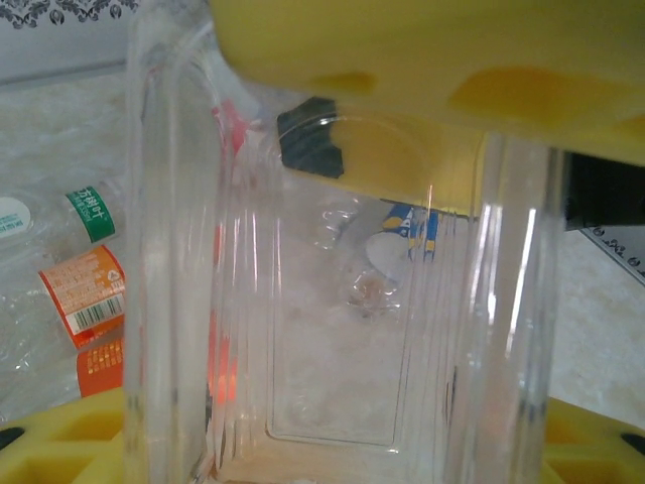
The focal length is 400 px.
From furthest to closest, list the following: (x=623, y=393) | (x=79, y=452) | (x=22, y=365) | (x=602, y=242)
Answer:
(x=602, y=242), (x=623, y=393), (x=22, y=365), (x=79, y=452)

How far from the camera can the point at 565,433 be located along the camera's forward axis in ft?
0.209

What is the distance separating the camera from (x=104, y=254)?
0.253 metres

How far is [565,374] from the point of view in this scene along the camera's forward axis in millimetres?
367

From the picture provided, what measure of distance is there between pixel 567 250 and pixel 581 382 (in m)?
0.170

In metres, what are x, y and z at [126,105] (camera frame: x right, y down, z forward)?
(-0.199, -0.147, 0.413)

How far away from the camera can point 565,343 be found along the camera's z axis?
388 mm

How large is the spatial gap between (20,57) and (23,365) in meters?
0.325

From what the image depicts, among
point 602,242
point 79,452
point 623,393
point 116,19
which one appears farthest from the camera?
point 602,242

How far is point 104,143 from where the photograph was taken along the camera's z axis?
377 millimetres

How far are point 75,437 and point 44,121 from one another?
1.343 feet

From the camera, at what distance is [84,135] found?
14.82 inches

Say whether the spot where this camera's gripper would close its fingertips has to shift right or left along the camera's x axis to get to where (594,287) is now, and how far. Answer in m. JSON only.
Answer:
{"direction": "right", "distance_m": 0.315}

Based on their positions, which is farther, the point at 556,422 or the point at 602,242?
the point at 602,242

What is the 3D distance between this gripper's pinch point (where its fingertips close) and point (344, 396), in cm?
20.9

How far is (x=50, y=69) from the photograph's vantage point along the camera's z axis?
423mm

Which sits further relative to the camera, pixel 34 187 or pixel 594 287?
pixel 594 287

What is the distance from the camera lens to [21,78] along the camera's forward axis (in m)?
0.407

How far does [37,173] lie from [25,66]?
154 mm

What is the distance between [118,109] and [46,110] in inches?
2.50

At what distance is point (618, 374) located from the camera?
383 mm

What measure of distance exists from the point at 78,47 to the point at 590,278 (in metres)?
0.632

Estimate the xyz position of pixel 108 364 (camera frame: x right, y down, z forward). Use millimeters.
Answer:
(-115, 66, 219)

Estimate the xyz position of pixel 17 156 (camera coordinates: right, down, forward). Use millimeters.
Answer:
(-261, -78, 344)

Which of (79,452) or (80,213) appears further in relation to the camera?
(80,213)

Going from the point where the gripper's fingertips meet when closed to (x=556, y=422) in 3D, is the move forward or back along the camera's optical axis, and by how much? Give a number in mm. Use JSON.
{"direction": "back", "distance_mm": 27}

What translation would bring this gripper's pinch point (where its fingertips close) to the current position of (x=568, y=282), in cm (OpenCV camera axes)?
(28.3, 0.8, 34.6)
